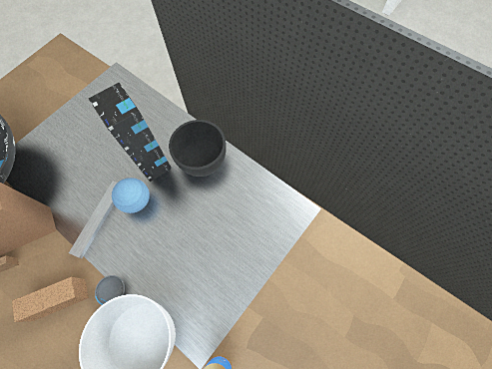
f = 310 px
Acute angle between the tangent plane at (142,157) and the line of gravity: 0°
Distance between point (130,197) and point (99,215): 92 mm
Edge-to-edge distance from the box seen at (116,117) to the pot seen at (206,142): 10 mm
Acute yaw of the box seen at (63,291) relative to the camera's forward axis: 70°
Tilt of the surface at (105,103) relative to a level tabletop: 0°
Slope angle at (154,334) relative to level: 0°
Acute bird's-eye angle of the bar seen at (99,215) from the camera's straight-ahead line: 24°
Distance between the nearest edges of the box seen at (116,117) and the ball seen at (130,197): 13 mm
